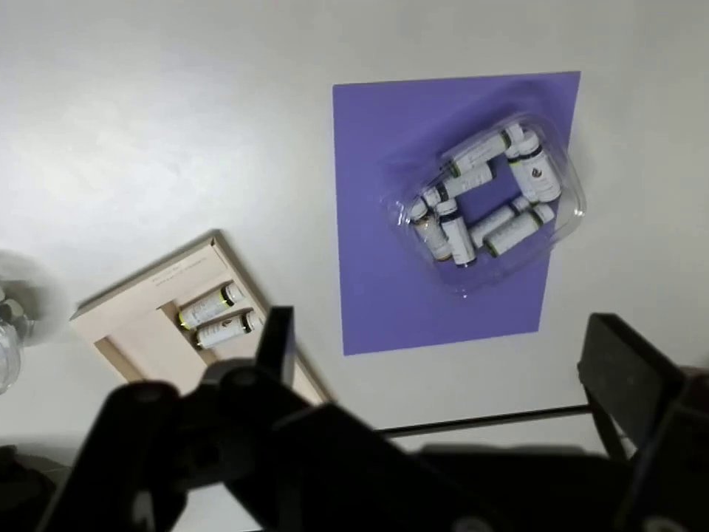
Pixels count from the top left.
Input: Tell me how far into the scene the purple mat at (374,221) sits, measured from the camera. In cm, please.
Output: 60.9
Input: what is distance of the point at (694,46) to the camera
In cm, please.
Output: 58.0
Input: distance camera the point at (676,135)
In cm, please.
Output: 62.5
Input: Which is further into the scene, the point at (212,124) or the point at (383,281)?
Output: point at (383,281)
